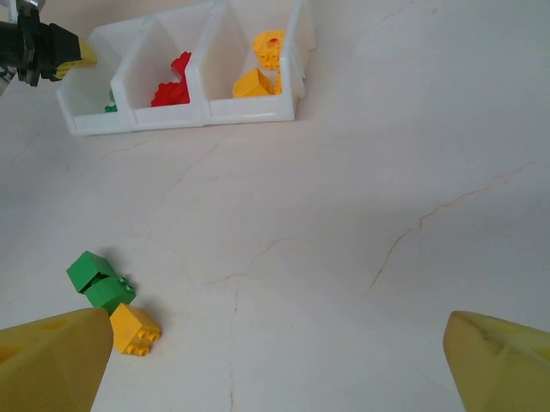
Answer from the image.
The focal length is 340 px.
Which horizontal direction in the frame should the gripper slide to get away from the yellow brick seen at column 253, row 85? Right.
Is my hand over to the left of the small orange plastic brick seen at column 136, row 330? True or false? False.
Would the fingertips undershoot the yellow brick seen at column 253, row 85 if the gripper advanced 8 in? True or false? True.
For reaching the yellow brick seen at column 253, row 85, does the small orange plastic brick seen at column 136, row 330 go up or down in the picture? Up.
